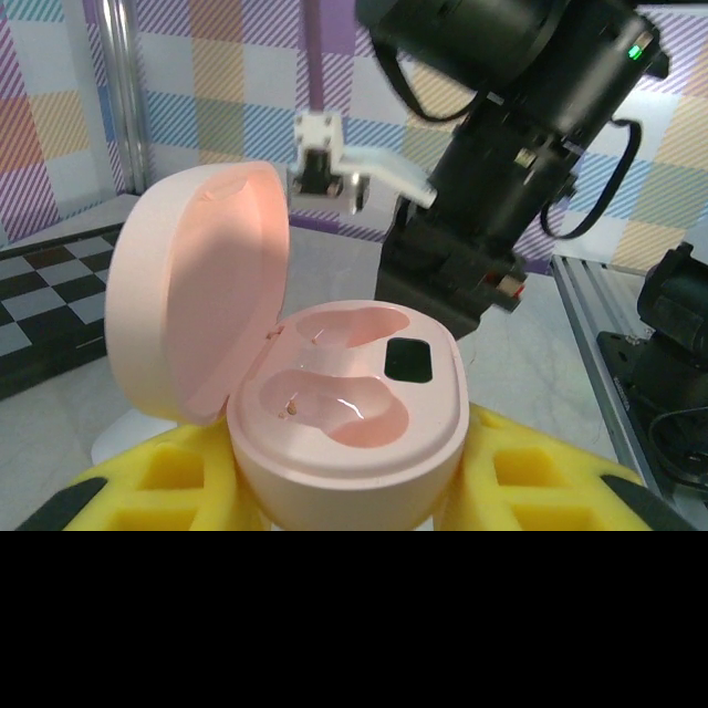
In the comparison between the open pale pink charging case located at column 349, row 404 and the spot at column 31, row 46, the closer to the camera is the open pale pink charging case located at column 349, row 404.
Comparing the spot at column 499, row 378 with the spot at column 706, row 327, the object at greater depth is the spot at column 499, row 378.
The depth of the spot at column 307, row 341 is 0.085 metres.
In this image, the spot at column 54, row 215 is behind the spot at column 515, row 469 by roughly 0.583 metres.
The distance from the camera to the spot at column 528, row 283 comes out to 0.600 metres.
